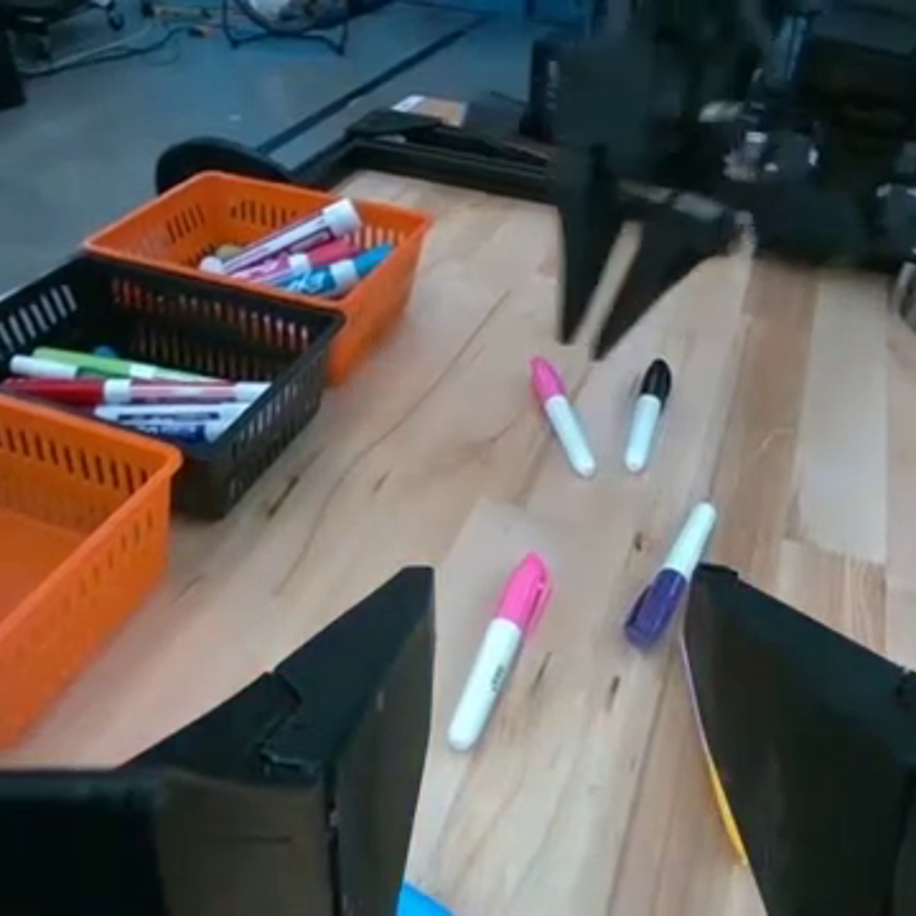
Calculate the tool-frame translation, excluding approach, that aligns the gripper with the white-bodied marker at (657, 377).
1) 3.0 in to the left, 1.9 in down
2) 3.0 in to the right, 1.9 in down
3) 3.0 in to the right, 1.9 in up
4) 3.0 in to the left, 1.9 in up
2)
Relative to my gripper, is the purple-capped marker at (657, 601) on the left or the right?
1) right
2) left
1)
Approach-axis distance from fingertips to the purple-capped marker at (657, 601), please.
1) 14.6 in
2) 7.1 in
2)
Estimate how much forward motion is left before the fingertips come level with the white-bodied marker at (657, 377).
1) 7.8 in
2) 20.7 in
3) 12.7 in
3)
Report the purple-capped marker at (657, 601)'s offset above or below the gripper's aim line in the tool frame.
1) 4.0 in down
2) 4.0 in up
1)
